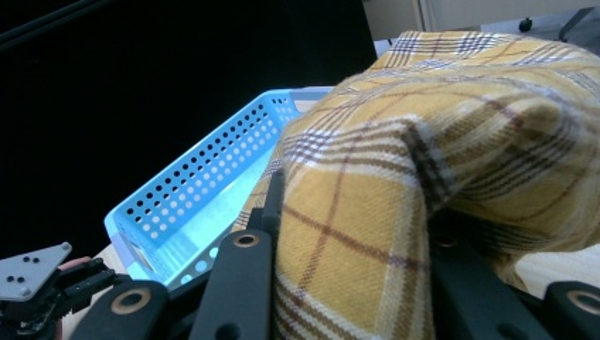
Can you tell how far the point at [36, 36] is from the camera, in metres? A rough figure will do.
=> Around 0.89 metres.
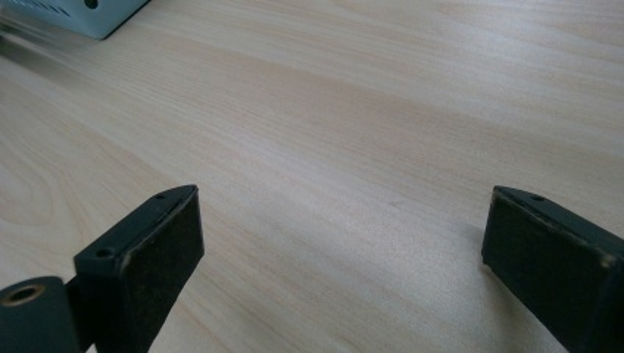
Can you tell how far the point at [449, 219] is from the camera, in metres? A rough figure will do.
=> Around 0.11 metres.
